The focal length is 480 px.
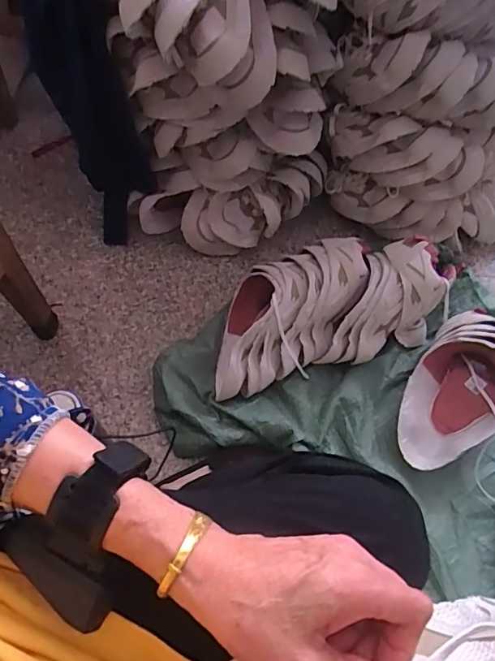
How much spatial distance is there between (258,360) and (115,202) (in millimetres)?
583

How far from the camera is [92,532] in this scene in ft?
0.846

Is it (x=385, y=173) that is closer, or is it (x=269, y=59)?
(x=269, y=59)

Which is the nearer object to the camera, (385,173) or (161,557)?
(161,557)

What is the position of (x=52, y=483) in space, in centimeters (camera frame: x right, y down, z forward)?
(-10.9, 8.5, 26.8)

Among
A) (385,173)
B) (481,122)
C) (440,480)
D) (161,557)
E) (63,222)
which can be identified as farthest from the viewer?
(63,222)

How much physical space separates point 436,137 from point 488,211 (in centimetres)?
21.4

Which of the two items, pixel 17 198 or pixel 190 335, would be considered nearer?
pixel 190 335

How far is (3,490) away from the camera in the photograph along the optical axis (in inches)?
10.54

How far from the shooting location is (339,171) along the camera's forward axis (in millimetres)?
1031

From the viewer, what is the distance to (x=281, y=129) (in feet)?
2.912

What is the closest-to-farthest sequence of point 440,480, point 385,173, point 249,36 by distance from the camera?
point 249,36 → point 440,480 → point 385,173

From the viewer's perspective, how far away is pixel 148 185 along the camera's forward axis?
3.537 ft

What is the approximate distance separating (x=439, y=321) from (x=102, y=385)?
0.665 metres

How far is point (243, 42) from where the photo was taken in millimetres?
683

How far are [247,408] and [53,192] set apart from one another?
788mm

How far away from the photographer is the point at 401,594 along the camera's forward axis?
261 millimetres

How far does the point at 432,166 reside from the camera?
1005 mm

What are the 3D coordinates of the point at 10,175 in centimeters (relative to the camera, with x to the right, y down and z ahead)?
(-63.1, -41.2, 127.9)

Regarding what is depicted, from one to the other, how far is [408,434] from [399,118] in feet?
1.947

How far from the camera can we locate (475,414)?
2.672 feet

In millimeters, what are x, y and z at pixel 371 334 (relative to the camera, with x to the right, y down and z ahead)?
(223, 7, 863)

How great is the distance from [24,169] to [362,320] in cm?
102.2
